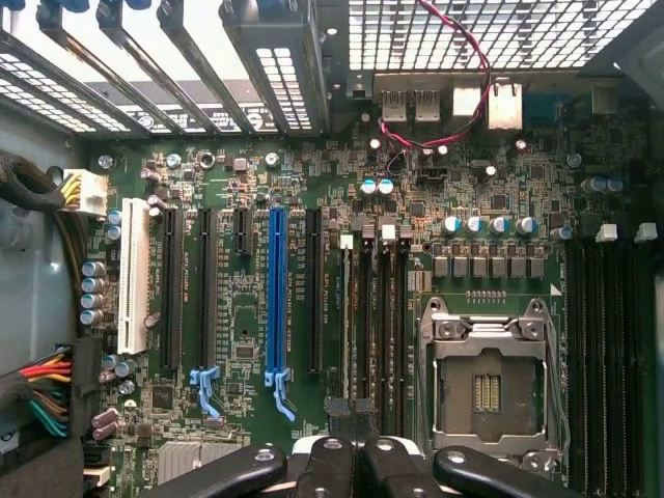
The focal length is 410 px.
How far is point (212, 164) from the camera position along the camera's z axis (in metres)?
0.239

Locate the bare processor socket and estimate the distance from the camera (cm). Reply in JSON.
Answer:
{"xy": [486, 384], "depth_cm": 22.4}

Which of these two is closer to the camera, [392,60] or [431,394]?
[392,60]

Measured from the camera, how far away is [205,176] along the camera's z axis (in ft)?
0.788

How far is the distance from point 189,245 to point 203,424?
4.07 inches

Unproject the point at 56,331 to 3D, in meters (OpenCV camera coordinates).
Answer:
(-0.153, 0.043, 0.226)

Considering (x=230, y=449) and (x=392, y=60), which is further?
(x=230, y=449)

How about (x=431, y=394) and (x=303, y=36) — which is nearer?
(x=303, y=36)

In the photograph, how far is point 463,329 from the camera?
225 millimetres

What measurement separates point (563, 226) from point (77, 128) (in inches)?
10.93

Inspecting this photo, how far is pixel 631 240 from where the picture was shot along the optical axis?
0.214 metres

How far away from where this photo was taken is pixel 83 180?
0.220m

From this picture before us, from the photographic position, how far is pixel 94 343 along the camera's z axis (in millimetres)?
231

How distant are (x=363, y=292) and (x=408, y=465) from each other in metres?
0.143

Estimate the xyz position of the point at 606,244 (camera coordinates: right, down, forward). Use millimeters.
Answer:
(148, -5, 217)

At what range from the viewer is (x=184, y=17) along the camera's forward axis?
0.131 m

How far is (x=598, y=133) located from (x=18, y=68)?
0.284 metres

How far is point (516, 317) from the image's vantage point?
0.735ft
